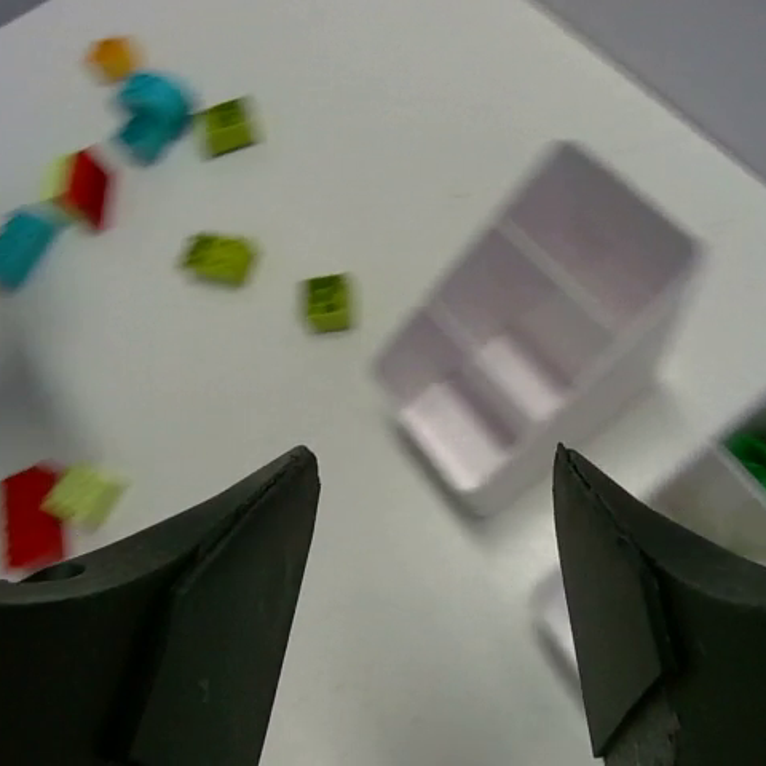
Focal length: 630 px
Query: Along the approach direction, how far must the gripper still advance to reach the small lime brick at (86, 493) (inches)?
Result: 4.6 in
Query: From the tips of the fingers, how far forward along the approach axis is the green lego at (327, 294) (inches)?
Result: 9.5 in
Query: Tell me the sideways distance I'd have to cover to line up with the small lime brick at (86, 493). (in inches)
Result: 9.2 in left
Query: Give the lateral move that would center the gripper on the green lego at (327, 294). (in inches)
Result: 3.4 in left
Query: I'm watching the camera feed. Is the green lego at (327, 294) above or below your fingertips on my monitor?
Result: above
